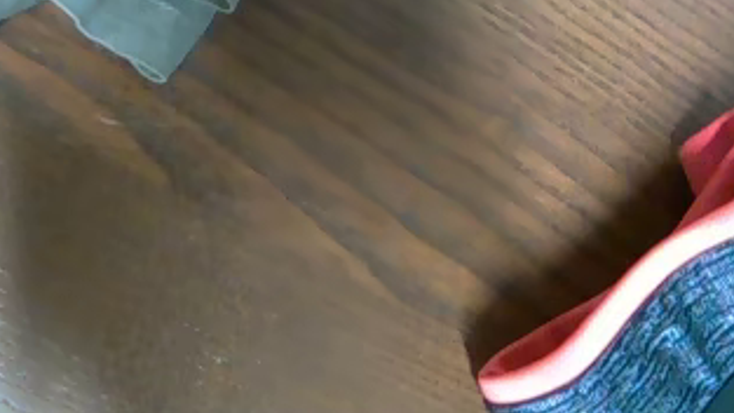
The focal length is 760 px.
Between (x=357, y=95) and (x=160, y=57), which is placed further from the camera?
(x=357, y=95)

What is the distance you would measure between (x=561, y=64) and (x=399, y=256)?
0.09m

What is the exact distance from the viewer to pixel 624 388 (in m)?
0.22

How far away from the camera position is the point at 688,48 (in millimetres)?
299

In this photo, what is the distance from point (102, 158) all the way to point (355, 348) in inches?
3.72

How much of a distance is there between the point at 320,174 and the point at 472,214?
0.05m

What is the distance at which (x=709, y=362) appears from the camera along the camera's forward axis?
0.24 m

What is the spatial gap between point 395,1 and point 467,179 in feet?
0.21

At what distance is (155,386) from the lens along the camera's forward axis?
0.21 metres

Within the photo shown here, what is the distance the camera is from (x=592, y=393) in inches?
8.29

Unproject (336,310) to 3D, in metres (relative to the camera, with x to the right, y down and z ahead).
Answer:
(-0.010, 0.032, 0.232)

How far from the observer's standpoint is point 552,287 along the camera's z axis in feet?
0.86

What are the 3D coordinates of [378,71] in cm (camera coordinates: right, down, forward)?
(0.3, -4.3, 24.9)

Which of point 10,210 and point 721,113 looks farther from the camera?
point 721,113

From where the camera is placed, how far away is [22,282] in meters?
0.20

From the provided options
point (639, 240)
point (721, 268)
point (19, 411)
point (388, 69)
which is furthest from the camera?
point (639, 240)

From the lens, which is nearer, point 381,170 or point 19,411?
point 19,411

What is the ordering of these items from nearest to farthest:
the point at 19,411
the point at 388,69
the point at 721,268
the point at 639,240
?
the point at 19,411, the point at 721,268, the point at 388,69, the point at 639,240

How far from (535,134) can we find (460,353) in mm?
78

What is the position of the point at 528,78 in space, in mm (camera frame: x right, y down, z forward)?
(54, -43, 270)

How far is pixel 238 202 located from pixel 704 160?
159 mm

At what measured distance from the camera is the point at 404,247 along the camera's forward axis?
0.24 m

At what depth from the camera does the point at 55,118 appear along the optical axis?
0.21 meters
